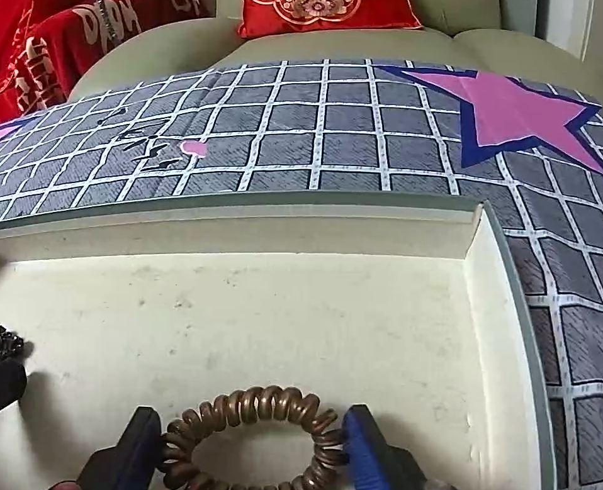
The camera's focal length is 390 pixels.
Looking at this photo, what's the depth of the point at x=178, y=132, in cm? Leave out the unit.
26.9
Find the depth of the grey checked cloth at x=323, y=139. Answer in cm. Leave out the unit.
24.3
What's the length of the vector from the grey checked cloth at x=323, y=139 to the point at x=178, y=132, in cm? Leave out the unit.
10.7
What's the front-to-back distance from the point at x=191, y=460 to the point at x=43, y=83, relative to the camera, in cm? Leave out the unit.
58.4
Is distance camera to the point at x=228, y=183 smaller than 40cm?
Yes.
